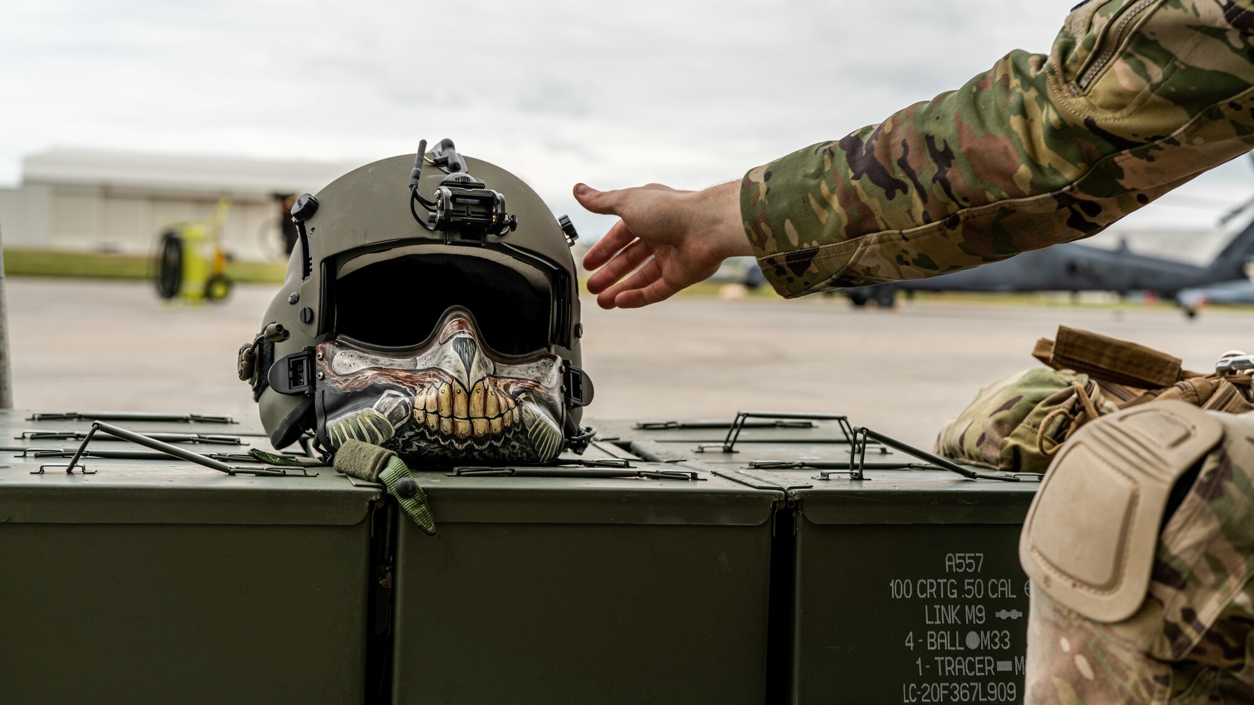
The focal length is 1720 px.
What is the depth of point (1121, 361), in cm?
148.8
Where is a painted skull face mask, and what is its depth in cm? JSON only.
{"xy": [441, 396], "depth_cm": 135.4}
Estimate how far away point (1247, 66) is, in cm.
105.4
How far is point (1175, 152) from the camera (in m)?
1.113
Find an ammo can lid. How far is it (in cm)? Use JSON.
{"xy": [595, 496], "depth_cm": 123.0}
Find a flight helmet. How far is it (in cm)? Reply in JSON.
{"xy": [426, 318], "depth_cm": 147.0}
